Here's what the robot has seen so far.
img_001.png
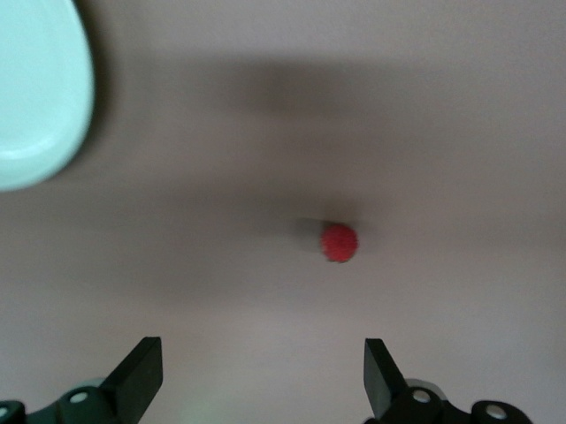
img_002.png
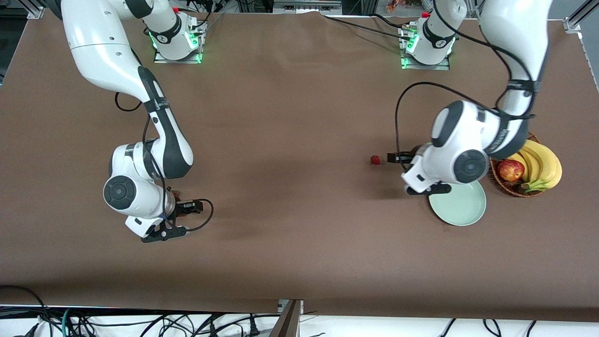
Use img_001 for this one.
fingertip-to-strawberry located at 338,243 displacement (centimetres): right: 5 / up: 3 / forward: 12
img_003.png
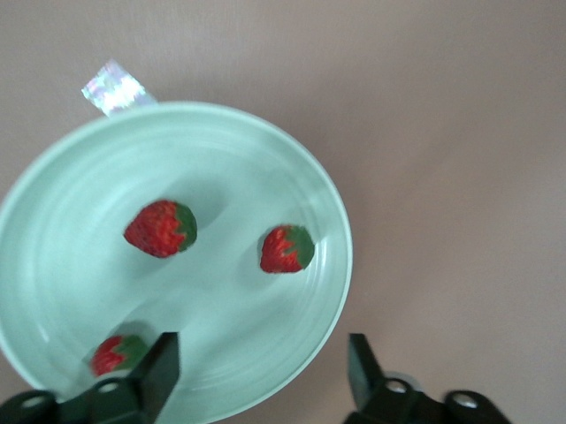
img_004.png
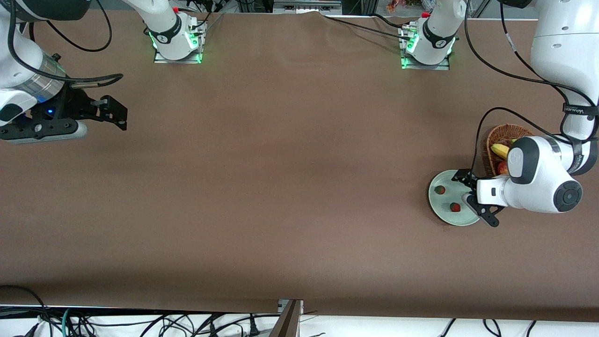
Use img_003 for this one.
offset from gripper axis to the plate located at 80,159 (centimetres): left: 9 / up: 9
